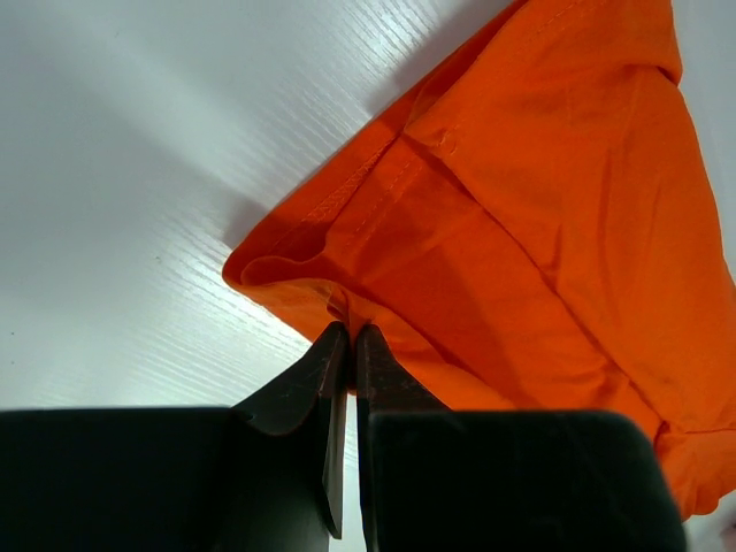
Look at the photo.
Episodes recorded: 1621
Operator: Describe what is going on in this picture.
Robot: A dark two-fingered gripper is at the edge of a piece of bright orange fabric, with its tips closed on a fold. The fabric lies folded and a little wrinkled on a shiny, pale surface.
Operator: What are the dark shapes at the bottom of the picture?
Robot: They are the two fingers of a gripper.
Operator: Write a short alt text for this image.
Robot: Black gripper pinching folded orange fabric
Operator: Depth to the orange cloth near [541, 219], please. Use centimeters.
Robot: 21.0
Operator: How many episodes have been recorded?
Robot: 1621 episodes
